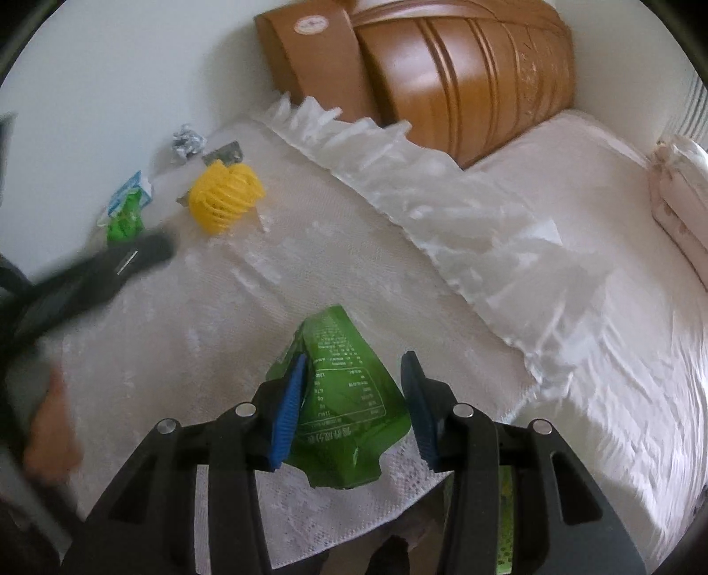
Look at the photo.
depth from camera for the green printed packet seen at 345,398 approx. 10.3 cm
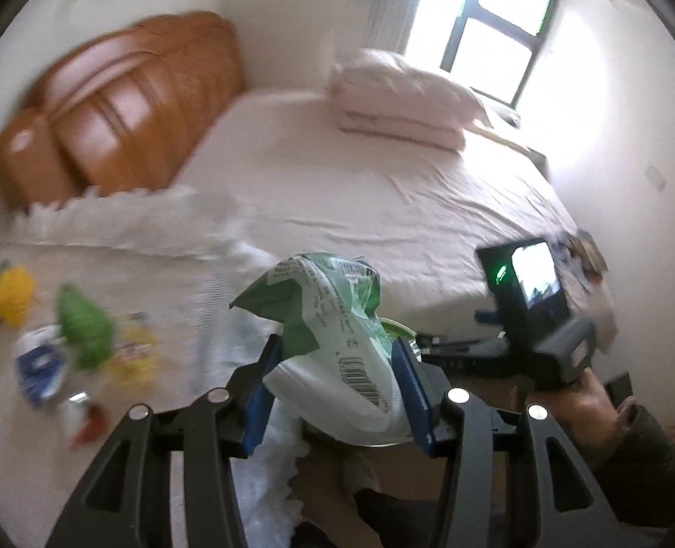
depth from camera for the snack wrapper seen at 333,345 approx. 10.2 cm
